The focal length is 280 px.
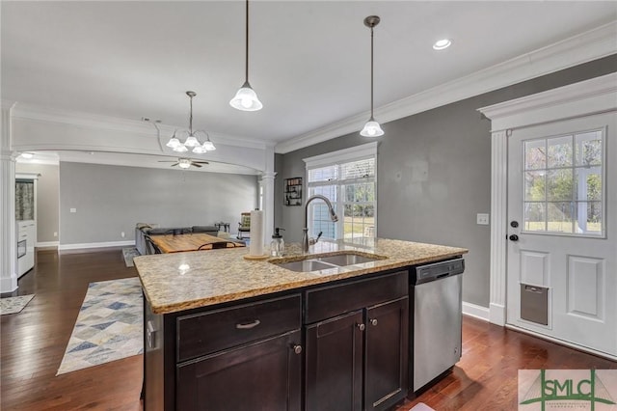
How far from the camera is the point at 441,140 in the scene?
3.47 meters

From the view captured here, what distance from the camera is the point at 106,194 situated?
855cm

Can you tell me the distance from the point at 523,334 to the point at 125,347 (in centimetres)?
377

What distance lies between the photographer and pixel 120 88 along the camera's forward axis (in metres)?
3.47

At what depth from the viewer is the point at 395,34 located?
7.80 ft

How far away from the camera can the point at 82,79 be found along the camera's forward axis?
127 inches

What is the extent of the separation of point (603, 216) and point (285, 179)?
5227 mm

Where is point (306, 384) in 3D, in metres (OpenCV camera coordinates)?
(-0.01, 0.85, 1.33)

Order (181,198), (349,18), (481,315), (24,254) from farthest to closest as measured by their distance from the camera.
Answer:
(181,198), (24,254), (481,315), (349,18)

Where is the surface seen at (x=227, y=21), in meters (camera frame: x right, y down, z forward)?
(-0.65, -1.46, 2.23)

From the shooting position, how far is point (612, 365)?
7.26 feet

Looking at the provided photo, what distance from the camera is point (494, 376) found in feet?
6.79

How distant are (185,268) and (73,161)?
9.01 meters

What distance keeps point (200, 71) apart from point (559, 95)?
3.52 meters

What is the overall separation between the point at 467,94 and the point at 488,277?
81.1 inches

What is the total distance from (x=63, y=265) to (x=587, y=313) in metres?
8.23

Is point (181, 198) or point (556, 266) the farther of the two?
point (181, 198)

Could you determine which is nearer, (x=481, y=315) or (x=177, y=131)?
(x=481, y=315)

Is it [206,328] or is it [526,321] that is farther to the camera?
[526,321]

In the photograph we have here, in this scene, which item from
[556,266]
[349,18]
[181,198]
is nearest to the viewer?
[349,18]

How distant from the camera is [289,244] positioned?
7.90ft

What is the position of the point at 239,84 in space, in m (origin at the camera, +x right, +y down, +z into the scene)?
(-0.83, -1.46, 3.39)

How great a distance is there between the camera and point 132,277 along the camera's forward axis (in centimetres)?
500
